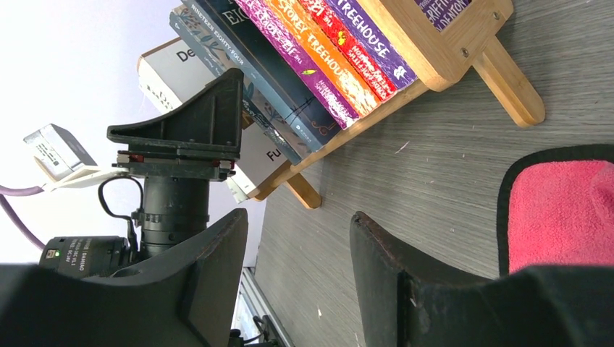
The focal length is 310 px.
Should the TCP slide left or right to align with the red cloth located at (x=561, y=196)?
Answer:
right
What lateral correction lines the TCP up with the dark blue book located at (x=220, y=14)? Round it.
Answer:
0.08 metres left
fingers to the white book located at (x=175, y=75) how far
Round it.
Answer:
0.31 metres
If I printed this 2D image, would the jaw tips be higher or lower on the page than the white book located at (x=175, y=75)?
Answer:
lower
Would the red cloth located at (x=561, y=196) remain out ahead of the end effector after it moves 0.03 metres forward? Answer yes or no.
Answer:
yes
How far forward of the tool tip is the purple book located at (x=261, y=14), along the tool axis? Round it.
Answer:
0.17 metres
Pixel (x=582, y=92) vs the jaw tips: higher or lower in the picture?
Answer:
higher
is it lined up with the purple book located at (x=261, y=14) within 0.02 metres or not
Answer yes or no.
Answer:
no
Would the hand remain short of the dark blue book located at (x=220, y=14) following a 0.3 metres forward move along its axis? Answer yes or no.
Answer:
no
